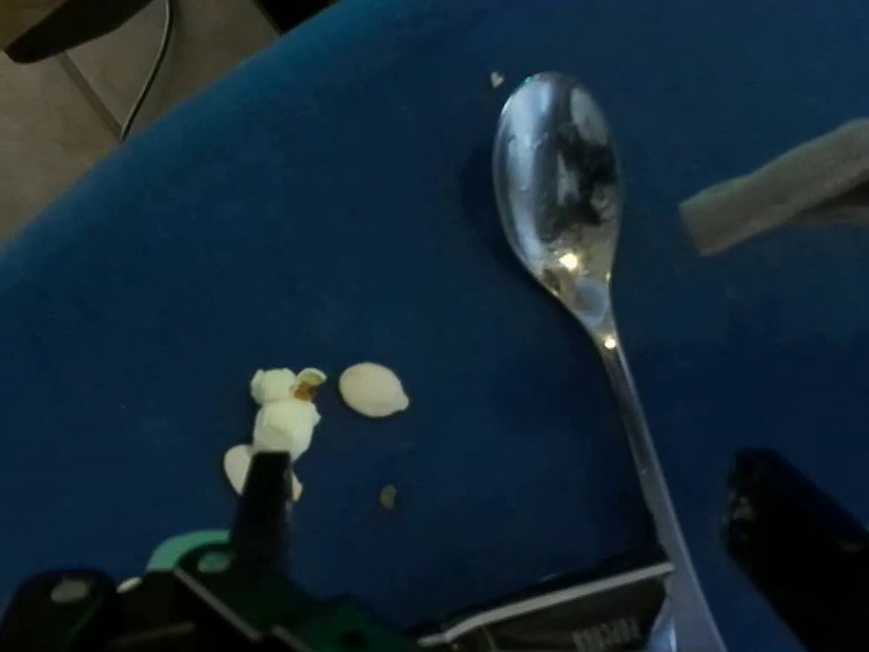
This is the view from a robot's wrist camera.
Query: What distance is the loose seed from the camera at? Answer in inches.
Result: 8.1 inches
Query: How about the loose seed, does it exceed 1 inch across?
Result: nope
